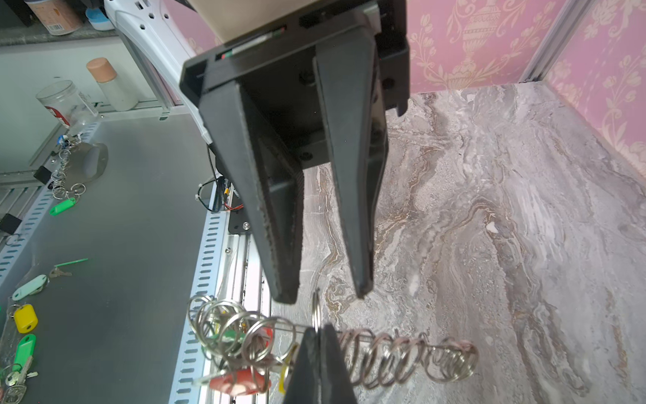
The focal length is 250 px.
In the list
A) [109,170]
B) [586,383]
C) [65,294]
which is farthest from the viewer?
[109,170]

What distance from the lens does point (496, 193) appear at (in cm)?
48.4

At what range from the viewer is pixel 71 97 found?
605 mm

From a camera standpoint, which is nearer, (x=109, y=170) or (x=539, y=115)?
(x=109, y=170)

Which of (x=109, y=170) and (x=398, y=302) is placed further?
(x=109, y=170)

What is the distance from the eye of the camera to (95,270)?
427 mm

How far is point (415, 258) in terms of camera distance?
16.60 inches

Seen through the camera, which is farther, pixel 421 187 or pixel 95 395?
pixel 421 187

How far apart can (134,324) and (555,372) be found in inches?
23.26

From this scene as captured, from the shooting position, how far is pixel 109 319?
0.385 m

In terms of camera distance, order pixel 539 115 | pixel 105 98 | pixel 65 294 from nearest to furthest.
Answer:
pixel 65 294
pixel 539 115
pixel 105 98

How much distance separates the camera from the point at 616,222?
443 millimetres

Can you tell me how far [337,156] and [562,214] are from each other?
22.19 inches

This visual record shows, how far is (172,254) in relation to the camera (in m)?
0.441

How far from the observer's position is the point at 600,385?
325mm

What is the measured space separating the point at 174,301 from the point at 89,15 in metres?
0.659

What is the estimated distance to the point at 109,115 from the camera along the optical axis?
659 millimetres

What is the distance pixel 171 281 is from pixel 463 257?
1.588ft

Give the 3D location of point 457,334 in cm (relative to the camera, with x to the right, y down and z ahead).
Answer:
(18.9, 17.4, 36.0)

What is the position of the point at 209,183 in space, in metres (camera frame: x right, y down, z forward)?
(-0.239, -0.038, 0.523)

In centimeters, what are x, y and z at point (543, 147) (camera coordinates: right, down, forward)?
(46.9, -11.0, 54.0)

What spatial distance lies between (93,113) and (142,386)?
25.86 inches

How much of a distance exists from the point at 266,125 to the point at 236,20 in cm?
4.3
